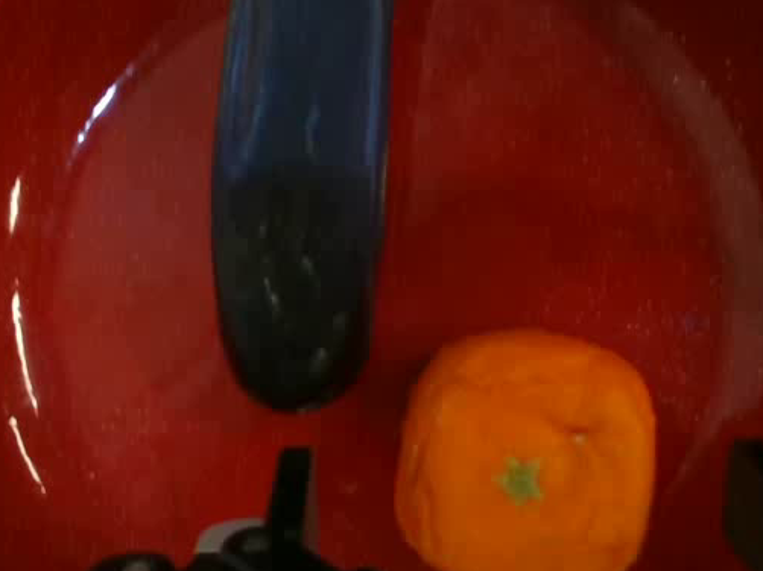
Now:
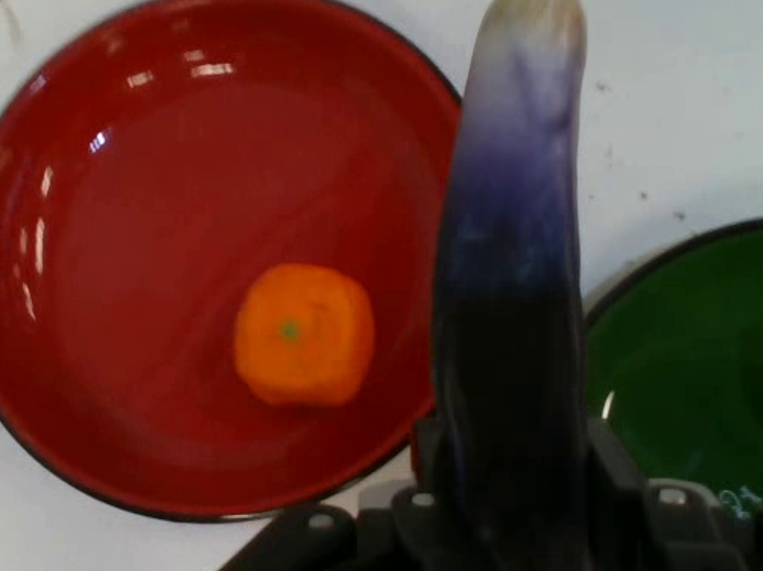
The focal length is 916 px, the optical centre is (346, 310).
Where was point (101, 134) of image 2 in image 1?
[113, 87]
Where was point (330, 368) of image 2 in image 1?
[609, 555]
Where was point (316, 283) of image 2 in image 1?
[570, 382]
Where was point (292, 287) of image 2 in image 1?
[520, 392]
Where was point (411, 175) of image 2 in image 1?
[694, 136]
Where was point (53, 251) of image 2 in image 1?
[45, 295]
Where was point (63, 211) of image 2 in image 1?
[56, 224]
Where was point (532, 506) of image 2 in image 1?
out of view
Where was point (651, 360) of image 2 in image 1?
out of view
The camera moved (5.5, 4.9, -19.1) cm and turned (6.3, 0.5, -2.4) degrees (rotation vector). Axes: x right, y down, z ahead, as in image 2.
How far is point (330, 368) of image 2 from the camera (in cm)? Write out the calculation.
Match in image 1: (609, 555)
Lens distortion: small
Corrected for the turn = (609, 555) rotated by (-6.3, -0.5, 2.4) degrees = (597, 677)
Shift in y = 677 - 368 = 309 px
Pixels from centre = 677 - 310 = 367 px
Depth = (focal length · move down - pixels from centre · move ahead) / shift = (916 · 4.9 - 367 · (-19.1)) / 309 = (4488.4 - (-7009.7)) / 309 = 11498.1 / 309 = 37.2 cm
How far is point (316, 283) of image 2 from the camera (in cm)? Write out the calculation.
Match in image 1: (570, 382)
Lens distortion: small
Corrected for the turn = (570, 382) rotated by (-6.3, -0.5, 2.4) degrees = (560, 494)
Shift in x = 560 - 316 = 244 px
Pixels from centre = 560 - 346 = 214 px
Depth = (focal length · move right - pixels from centre · move ahead) / shift = (916 · 5.5 - 214 · (-19.1)) / 244 = (5038 - (-4087.4)) / 244 = 9125.4 / 244 = 37.4 cm
